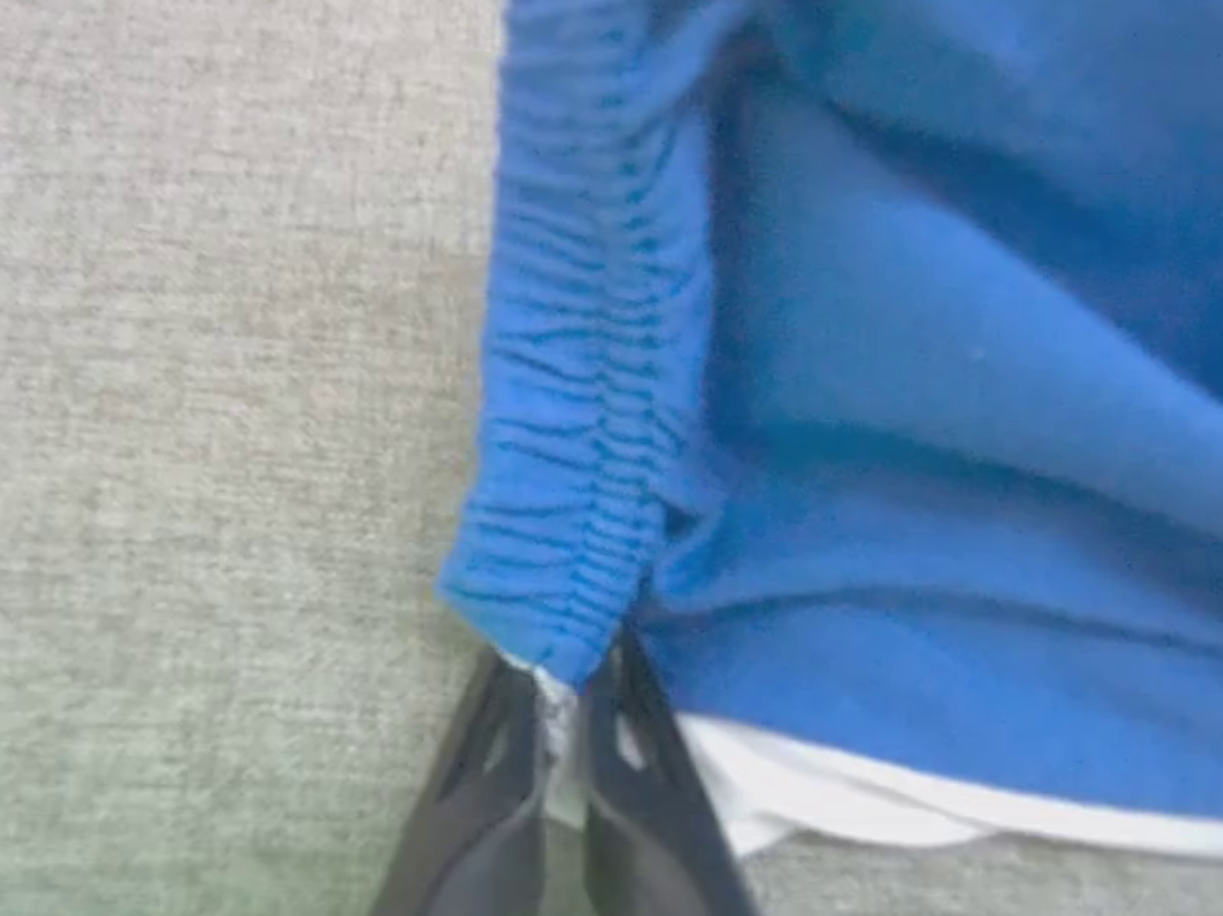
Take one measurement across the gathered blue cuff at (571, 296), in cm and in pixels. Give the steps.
Actual span ≈ 2.1 cm
Endpoints: (488, 285), (711, 315)
Span in the image = √((711 − 488)² + (315 − 285)²) = 225 px
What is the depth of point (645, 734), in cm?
8.6
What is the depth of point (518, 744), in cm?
8.3
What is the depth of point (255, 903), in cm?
8.5
